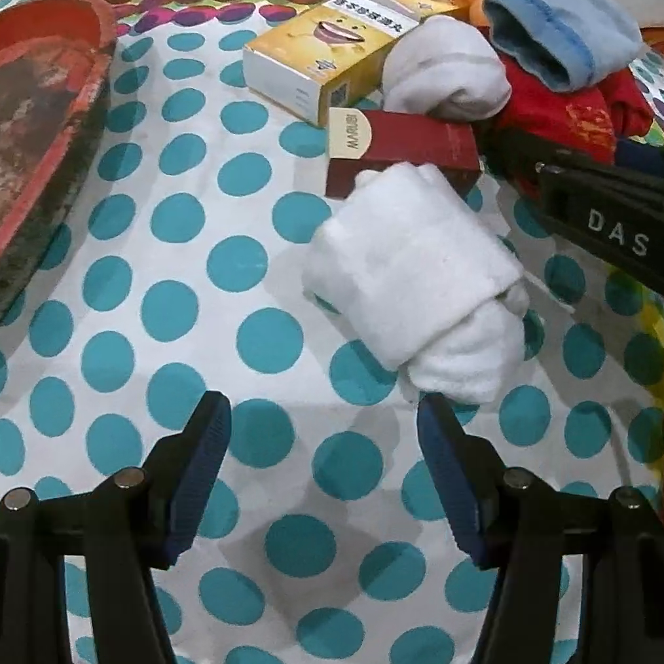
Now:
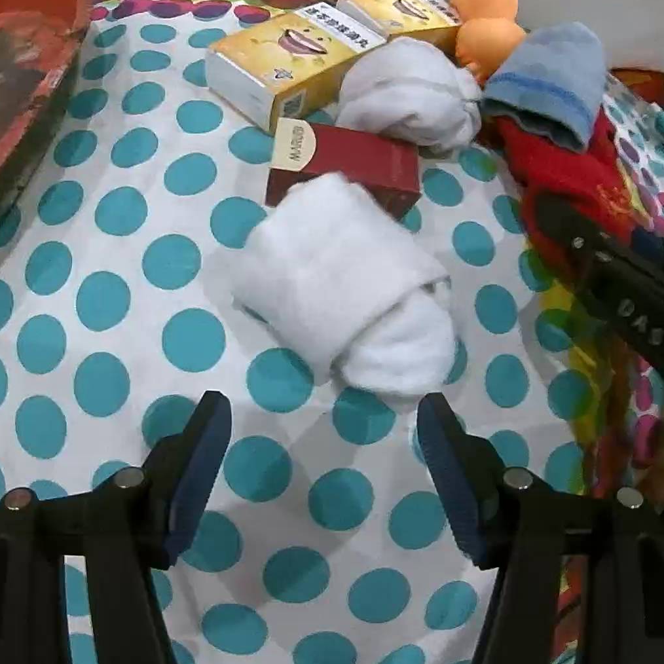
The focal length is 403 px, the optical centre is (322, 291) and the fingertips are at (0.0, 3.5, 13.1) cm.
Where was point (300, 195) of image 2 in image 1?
[368, 181]
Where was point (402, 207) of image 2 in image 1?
[464, 185]
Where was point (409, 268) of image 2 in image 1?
[488, 246]
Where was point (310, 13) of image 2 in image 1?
[339, 4]
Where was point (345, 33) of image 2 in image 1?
[377, 20]
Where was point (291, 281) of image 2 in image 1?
[366, 270]
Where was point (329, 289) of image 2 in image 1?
[408, 274]
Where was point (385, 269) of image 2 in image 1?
[464, 248]
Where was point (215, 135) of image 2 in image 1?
[263, 133]
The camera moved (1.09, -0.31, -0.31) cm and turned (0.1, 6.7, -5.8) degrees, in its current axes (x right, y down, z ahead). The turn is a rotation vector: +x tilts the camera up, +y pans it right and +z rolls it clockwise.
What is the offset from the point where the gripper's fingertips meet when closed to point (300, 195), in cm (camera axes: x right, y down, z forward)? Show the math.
In image 1: (368, 181)
Lens distortion: small
With the camera's turn undone = (368, 181) rotated by (-0.1, -6.7, 5.8) degrees = (331, 185)
Disparity in x = 331 - 300 = 31 px
Pixels from centre = 331 - 322 = 9 px
Depth = (focal length * move right - pixels from centre * move ahead) / disparity = (403 * 1.09 - 9 * (-0.31)) / 31 = (439.27 - (-2.79)) / 31 = 442.06 / 31 = 14.3 cm
Right of the camera = (x - centre x) * depth / focal length = (300 - 322) * 14.3 / 403 = -0.8 cm
Down from the camera = (y - centre y) * depth / focal length = (195 - 291) * 14.3 / 403 = -3.4 cm
From the fingertips = (right, down, depth) - fingertips = (-0.8, -3.4, 14.3) - (0.0, 3.5, 13.1) = (-0.8, -6.9, 1.2) cm
Between the fingers? no
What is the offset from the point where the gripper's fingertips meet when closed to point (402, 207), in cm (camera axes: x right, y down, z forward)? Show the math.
In image 1: (464, 185)
Lens distortion: too large to triangulate
Estimated depth: about 16.7 cm
Right of the camera = (x - centre x) * depth / focal length = (402 - 322) * 16.7 / 403 = 3.3 cm
Down from the camera = (y - centre y) * depth / focal length = (207 - 291) * 16.7 / 403 = -3.5 cm
From the fingertips = (right, down, depth) - fingertips = (3.3, -3.5, 16.7) - (0.0, 3.5, 13.1) = (3.3, -7.0, 3.6) cm
Between the fingers? no
